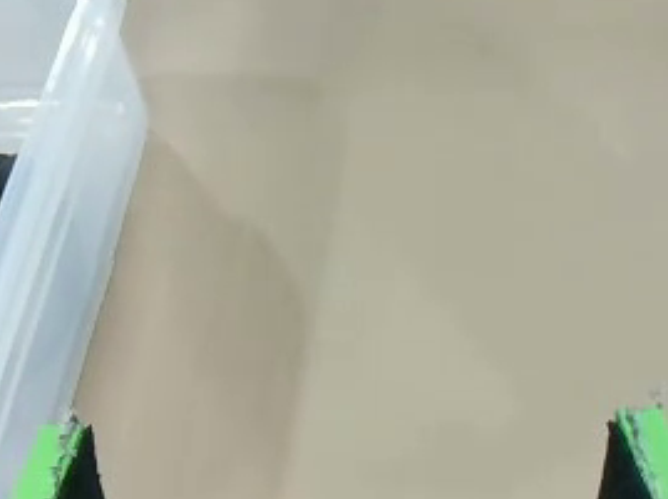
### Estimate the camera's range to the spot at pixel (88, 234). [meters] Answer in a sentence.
The distance from the camera to the spot at pixel (88, 234) is 0.410 m.

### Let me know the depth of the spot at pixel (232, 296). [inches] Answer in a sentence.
The distance from the camera to the spot at pixel (232, 296) is 16.9 in.

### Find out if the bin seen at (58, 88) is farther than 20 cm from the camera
Yep

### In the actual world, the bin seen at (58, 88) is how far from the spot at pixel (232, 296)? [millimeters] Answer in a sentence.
Measured in 3D, the distance from the bin seen at (58, 88) to the spot at pixel (232, 296) is 130 mm.

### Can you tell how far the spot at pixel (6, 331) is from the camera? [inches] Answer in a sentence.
Seen from the camera, the spot at pixel (6, 331) lies at a depth of 12.9 in.

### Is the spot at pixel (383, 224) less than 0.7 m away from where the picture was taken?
Yep

